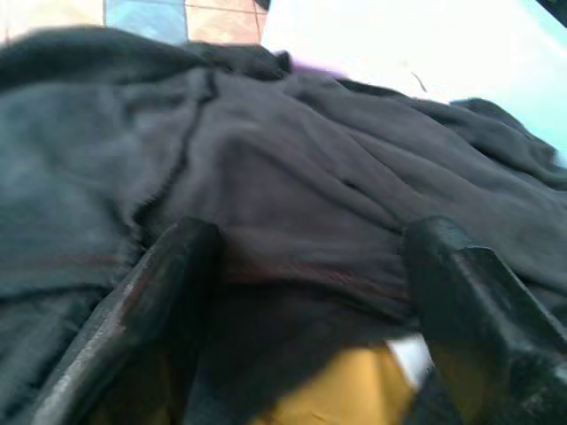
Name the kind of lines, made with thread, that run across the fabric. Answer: Stitching
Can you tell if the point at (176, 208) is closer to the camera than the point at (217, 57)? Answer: yes
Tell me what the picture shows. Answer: Two dark gripper fingers reach toward a crumpled piece of dark cloth, with white, yellow and tiled surfaces partly visible around it.
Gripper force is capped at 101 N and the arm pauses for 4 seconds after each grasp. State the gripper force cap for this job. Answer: 101 N
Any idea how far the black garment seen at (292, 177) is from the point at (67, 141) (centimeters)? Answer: about 7.5 centimetres
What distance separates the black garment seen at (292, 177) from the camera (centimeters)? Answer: about 11.7 centimetres
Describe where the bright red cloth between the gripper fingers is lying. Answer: The cloth is black, not red.
